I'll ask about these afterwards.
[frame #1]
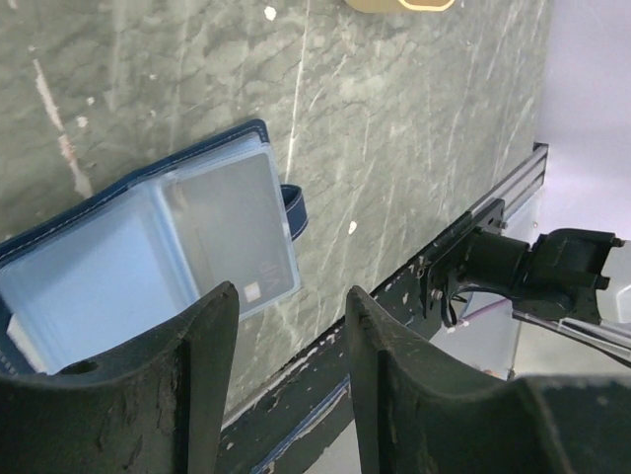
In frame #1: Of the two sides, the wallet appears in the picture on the left.
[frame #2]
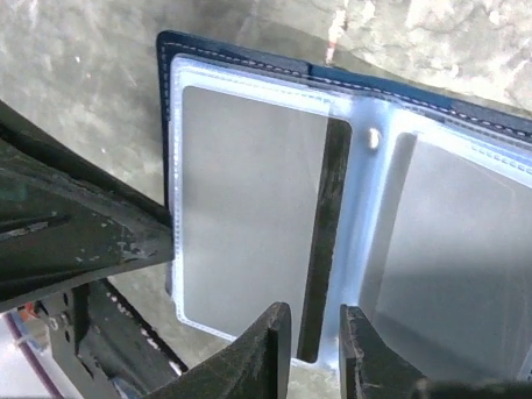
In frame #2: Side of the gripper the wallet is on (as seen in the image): right
